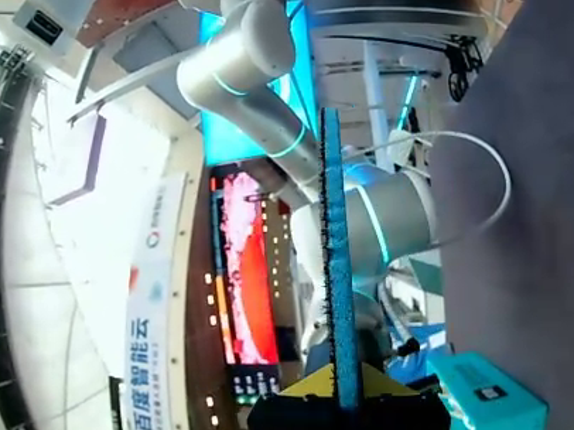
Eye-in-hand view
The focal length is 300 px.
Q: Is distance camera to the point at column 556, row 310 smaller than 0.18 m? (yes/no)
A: no
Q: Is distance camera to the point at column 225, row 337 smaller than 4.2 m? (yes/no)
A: no
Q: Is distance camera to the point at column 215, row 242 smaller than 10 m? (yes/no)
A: yes
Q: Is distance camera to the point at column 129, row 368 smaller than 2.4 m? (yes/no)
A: no
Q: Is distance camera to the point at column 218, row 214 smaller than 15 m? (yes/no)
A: yes
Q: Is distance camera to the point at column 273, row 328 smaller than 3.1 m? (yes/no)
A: no
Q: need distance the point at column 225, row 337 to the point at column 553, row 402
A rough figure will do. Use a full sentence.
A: As the crow flies, the point at column 225, row 337 to the point at column 553, row 402 is 6.7 m.
